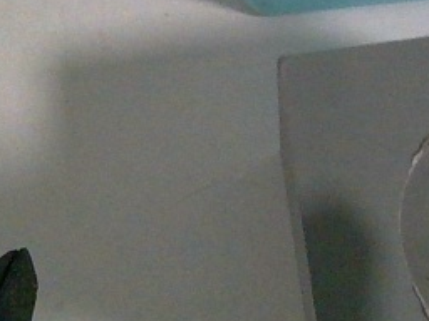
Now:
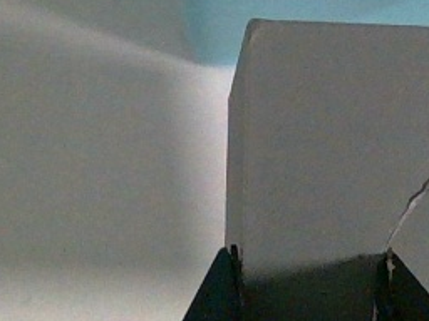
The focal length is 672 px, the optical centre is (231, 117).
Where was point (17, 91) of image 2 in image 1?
[45, 59]
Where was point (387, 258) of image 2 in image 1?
on the gripper
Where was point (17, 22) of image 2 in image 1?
out of view
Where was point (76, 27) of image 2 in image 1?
out of view
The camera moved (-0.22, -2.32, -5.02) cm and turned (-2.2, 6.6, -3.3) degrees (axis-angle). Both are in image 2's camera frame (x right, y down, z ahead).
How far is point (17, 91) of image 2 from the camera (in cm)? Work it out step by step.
In image 1: (45, 59)
Lens distortion: small
Corrected for the turn = (45, 59) rotated by (2.2, -6.6, 3.3) degrees = (-38, 17)
Shift in y = 17 − 91 = -74 px
Pixels from centre = 17 − 117 = -100 px
Depth = (focal length × move down − pixels from centre × move ahead) / shift = (672 × (-2.32) − (-100) × (-5.02)) / (-74) = (-1559.04 − 502) / (-74) = -2061.04 / (-74) = 27.9 cm
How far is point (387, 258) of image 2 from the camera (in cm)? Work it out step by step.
In image 1: it moves with the camera, so can't triangulate
Estimated depth ≈ 9.5 cm
